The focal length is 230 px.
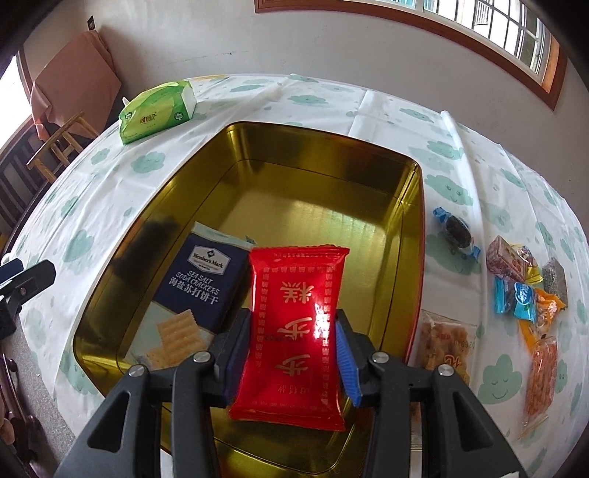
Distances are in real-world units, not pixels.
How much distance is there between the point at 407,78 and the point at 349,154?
100.8 cm

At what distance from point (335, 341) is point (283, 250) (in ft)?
0.20

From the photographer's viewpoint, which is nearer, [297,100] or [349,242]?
[349,242]

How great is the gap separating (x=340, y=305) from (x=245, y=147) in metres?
0.17

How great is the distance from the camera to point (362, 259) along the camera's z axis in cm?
16.8

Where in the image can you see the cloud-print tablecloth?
(434, 110)

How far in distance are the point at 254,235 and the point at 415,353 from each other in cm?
15.2

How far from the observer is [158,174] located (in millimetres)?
230

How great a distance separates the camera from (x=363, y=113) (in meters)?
0.29

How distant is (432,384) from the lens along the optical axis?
0.06 meters

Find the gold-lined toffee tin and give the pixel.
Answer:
(412, 235)

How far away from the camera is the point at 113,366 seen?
0.379 feet

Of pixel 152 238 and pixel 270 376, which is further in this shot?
pixel 152 238

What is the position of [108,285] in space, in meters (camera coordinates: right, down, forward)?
(-0.118, 0.021, 0.112)

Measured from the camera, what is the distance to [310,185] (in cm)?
20.7

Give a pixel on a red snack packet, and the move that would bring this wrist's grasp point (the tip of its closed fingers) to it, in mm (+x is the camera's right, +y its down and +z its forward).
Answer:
[295, 316], offset (2, -4, -14)

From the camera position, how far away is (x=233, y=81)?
0.41 meters

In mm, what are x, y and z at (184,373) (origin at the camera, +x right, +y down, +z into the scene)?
(-37, 42, 66)

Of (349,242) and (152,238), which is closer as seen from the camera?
(152,238)

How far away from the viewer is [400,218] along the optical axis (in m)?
0.18
